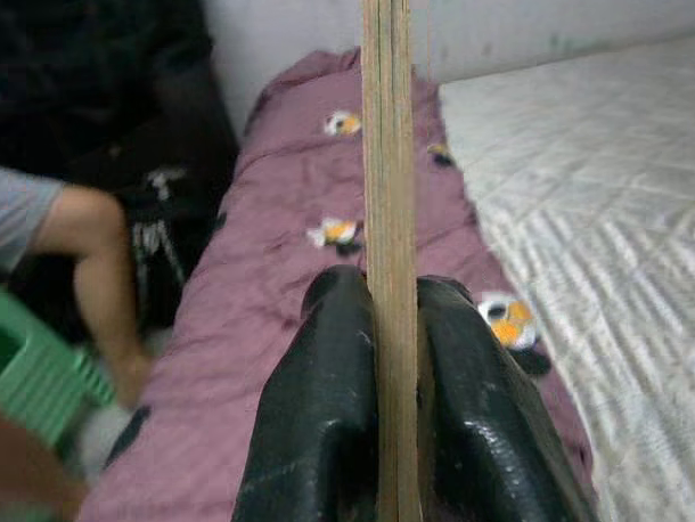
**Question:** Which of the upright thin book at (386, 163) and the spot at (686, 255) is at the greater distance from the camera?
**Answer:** Of the upright thin book at (386, 163) and the spot at (686, 255), the more distant from the viewpoint is the spot at (686, 255).

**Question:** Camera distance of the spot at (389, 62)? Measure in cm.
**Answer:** Relative to the camera, the spot at (389, 62) sits at a depth of 8.1 centimetres.

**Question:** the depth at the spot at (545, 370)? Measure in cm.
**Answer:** From the viewpoint of this photo, the spot at (545, 370) is 47.6 centimetres away.

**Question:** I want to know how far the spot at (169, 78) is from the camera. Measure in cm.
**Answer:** Relative to the camera, the spot at (169, 78) sits at a depth of 102.7 centimetres.

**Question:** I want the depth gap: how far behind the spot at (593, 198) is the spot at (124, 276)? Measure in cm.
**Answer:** The depth of the spot at (124, 276) exceeds that of the spot at (593, 198) by 25.3 centimetres.

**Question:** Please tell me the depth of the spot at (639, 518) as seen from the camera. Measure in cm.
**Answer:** From the viewpoint of this photo, the spot at (639, 518) is 36.3 centimetres away.

